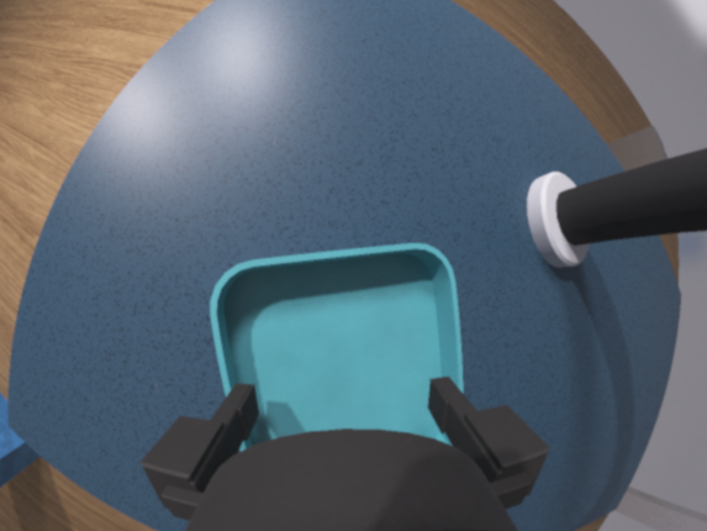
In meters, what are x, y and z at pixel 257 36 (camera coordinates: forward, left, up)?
(0.168, 0.074, 0.181)

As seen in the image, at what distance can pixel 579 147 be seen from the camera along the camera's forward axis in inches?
10.49

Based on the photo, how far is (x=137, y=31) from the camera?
28.20 inches

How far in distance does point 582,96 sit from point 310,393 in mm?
2767

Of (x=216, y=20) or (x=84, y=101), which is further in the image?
(x=84, y=101)

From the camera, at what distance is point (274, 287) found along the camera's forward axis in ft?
0.52

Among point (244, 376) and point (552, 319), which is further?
point (552, 319)

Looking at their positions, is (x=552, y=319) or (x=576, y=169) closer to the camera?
(x=552, y=319)

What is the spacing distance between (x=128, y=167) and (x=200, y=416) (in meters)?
0.17

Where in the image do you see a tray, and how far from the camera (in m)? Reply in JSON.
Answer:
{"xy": [339, 338], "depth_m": 0.165}

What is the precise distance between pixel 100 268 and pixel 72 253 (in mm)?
29

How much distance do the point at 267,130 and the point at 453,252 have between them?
15.0 centimetres

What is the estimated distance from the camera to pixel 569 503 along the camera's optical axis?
237 mm

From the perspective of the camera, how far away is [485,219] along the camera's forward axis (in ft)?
0.67

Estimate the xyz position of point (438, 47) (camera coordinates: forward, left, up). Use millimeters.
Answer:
(214, -84, 210)

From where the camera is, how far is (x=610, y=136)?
161.0cm

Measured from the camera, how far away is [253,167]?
6.37 inches

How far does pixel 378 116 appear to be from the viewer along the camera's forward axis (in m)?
0.19
